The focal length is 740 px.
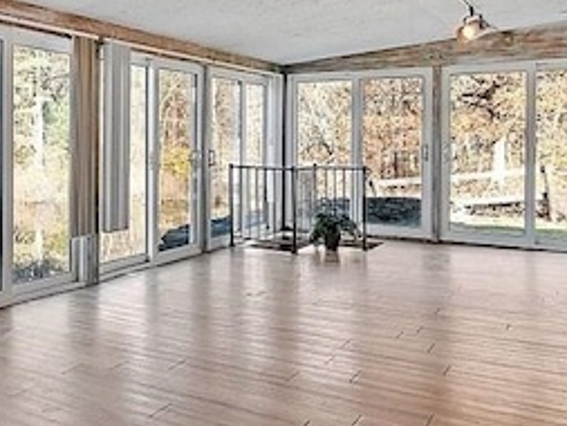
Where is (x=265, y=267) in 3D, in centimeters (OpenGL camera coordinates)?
(-18, -46, -651)

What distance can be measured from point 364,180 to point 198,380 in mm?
5358

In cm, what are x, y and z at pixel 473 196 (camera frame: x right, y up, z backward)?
(191, 19, -833)

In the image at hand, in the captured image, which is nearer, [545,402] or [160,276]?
[545,402]

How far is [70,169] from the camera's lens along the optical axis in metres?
5.22

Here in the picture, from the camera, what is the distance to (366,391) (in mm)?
3429

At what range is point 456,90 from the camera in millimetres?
8312

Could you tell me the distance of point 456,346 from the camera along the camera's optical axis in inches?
167

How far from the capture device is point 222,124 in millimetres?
7629

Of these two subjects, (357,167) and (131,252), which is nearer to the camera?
(131,252)

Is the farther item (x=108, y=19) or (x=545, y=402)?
(x=108, y=19)

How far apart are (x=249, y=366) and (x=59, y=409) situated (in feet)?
3.39

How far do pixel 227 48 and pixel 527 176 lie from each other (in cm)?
325

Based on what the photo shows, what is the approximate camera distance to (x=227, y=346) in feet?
13.2

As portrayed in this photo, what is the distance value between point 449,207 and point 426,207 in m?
0.22

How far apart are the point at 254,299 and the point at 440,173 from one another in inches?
151

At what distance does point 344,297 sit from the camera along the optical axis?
540 cm

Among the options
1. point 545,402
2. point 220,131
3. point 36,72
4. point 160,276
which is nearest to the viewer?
point 545,402

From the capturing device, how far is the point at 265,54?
7948mm

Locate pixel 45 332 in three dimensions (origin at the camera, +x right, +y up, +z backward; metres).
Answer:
(-1.35, -0.69, -4.11)

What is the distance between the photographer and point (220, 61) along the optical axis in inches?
288

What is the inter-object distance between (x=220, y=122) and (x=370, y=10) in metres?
2.01

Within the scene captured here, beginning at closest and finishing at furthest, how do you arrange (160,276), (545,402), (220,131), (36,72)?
(545,402) < (36,72) < (160,276) < (220,131)
